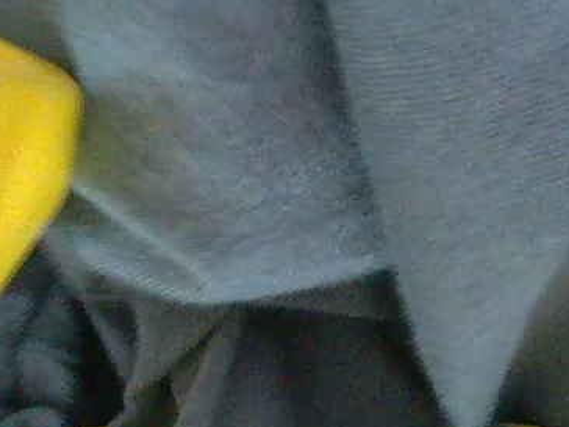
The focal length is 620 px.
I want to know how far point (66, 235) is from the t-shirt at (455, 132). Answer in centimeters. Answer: 5.0 centimeters.
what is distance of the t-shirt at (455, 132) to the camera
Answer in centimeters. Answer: 6.9 centimeters.
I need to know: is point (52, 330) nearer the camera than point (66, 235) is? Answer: No.
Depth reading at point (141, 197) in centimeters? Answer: 7.2 centimeters.
